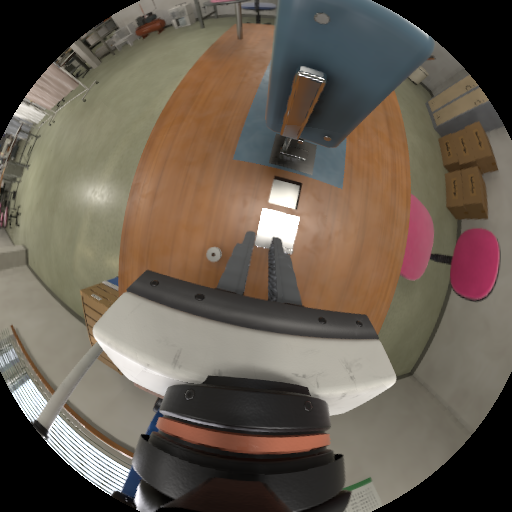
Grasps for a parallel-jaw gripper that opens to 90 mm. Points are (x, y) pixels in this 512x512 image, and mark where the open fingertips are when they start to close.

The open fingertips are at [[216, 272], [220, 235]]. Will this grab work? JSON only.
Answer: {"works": true}

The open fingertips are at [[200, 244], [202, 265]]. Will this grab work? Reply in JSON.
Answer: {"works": false, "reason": "misses"}

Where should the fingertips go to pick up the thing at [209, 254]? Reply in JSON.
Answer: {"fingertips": [[201, 252], [228, 254]]}

